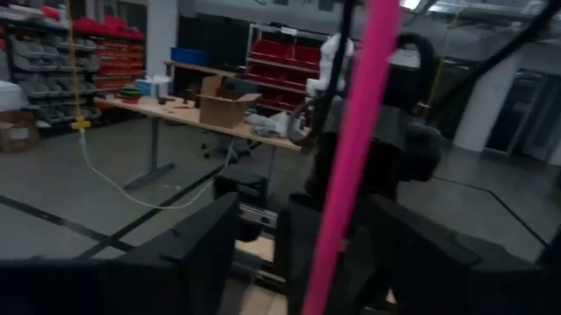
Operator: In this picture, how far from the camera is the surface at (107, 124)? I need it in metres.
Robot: 4.18 meters
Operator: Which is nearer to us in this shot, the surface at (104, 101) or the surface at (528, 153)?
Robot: the surface at (104, 101)
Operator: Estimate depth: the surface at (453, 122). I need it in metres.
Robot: 5.61 meters
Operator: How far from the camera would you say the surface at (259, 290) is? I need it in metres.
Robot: 0.67 meters
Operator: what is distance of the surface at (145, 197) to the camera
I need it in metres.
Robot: 2.56 meters
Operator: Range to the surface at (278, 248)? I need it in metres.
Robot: 0.19 meters
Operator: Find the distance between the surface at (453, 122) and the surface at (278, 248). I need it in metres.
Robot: 6.46 meters
